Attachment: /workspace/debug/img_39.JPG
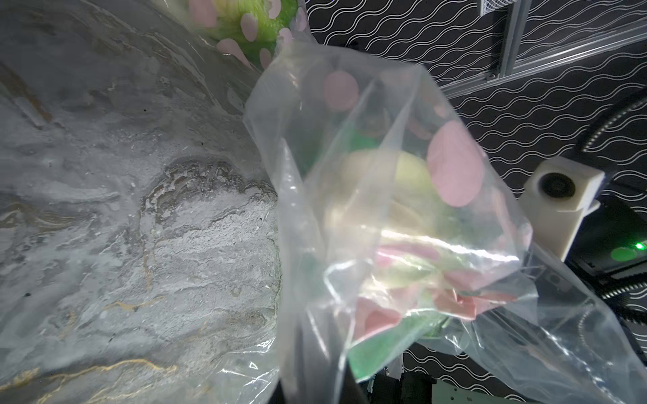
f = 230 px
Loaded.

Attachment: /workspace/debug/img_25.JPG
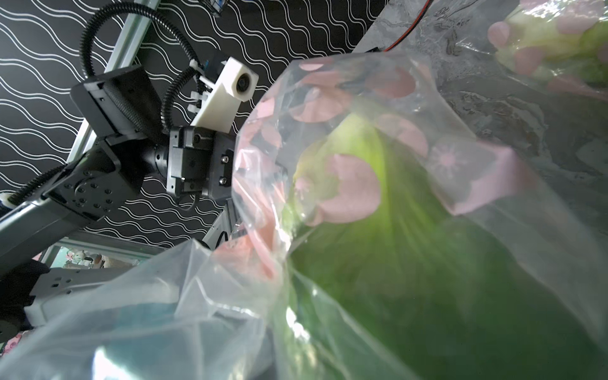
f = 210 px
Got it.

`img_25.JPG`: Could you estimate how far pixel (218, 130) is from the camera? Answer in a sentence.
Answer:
As far as I can tell, pixel (218, 130) is 0.237 m from the camera.
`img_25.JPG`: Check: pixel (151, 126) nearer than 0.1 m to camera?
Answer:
no
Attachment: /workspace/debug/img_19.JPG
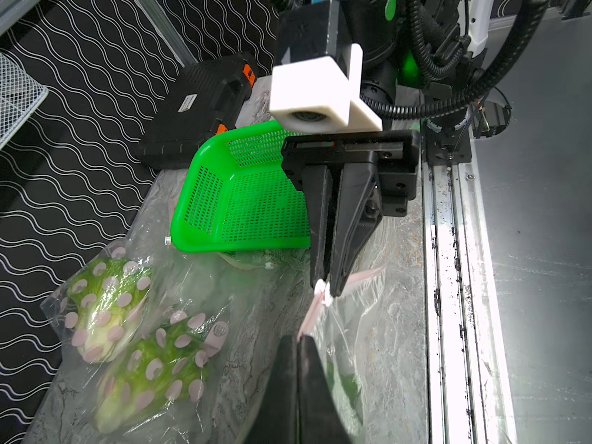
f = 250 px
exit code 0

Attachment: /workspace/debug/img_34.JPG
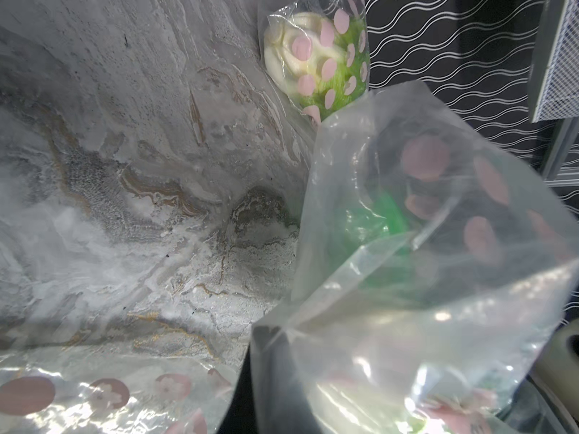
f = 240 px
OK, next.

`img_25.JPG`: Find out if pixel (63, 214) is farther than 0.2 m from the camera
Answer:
yes
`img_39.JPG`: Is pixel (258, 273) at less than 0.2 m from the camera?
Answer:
no
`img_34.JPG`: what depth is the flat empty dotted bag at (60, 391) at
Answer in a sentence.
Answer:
The flat empty dotted bag at (60, 391) lies at roughly 0.155 m from the camera.
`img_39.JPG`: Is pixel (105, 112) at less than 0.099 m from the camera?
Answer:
no
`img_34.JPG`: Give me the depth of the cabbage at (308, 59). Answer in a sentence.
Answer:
Looking through the camera, the cabbage at (308, 59) is about 0.292 m away.
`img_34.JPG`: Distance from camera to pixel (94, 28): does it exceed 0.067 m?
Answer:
yes
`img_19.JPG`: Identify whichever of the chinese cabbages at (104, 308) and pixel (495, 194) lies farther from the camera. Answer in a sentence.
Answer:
Given the chinese cabbages at (104, 308) and pixel (495, 194), the farther one from the lens is the chinese cabbages at (104, 308).
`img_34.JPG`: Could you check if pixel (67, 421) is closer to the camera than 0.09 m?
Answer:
no
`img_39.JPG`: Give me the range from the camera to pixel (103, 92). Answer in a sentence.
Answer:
Pixel (103, 92) is at a depth of 0.192 m.
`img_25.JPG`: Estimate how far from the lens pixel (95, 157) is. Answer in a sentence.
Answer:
In camera coordinates, pixel (95, 157) has a depth of 0.240 m.
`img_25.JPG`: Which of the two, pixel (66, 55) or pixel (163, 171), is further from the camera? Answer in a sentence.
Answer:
Of pixel (66, 55) and pixel (163, 171), the one farther from the camera is pixel (66, 55).
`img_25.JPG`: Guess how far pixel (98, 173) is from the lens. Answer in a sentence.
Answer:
In camera coordinates, pixel (98, 173) has a depth of 0.238 m.
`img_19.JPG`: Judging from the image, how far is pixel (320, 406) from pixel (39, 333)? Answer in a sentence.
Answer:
Pixel (320, 406) and pixel (39, 333) are 0.762 m apart.
